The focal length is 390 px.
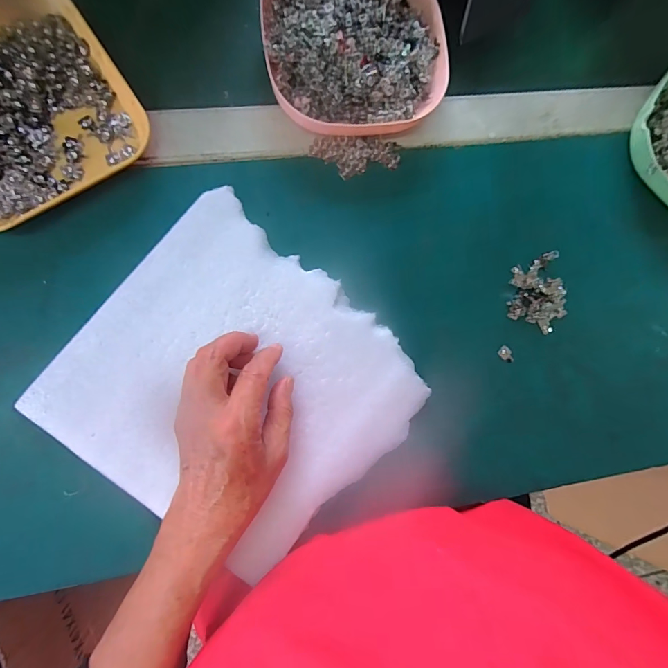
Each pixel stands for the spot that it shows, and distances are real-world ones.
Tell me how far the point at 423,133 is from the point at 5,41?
31.2cm

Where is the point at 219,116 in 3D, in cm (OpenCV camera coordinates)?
(-9.0, -16.4, 30.6)

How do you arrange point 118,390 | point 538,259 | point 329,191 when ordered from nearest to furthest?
point 118,390 < point 329,191 < point 538,259

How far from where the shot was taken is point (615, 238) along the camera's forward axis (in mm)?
382

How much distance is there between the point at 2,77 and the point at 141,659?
40.2cm

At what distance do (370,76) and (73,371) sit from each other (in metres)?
0.30

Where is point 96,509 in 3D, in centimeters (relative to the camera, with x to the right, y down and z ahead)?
(-17.9, 13.2, 26.4)

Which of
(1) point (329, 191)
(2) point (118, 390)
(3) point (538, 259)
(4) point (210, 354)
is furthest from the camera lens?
(3) point (538, 259)

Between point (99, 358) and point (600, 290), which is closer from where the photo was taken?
point (99, 358)

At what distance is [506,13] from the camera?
0.36 metres

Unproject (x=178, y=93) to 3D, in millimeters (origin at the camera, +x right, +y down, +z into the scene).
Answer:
(-119, -179, 299)

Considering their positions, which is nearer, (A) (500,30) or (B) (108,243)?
(B) (108,243)

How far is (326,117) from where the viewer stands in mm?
314

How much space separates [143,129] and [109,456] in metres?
0.24

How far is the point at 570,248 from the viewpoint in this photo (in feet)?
1.22

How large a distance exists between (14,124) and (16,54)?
51mm

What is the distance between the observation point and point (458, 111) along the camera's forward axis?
13.73 inches

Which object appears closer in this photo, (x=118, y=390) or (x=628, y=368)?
(x=118, y=390)

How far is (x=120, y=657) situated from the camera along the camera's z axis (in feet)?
0.72

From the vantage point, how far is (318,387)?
30.1 centimetres

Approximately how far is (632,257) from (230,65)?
37.4cm

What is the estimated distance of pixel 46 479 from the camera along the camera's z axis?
10.09 inches

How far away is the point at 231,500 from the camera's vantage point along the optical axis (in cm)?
23.1
